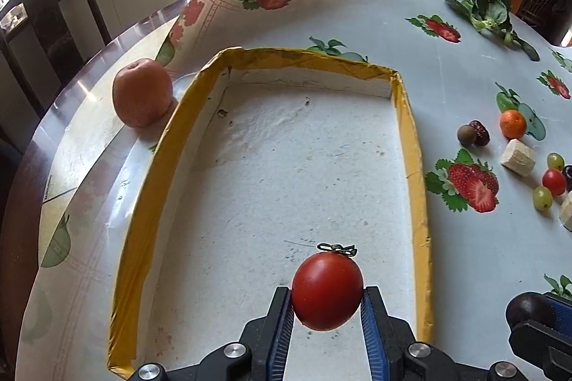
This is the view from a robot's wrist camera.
Which has the larger distance to the camera, the tray at (229, 214) or the red tomato at (328, 282)?
[1] the tray
[2] the red tomato
1
Jaw opening for the red tomato at (328, 282)?
[1] 17 millimeters
[2] 29 millimeters
[3] 49 millimeters
2
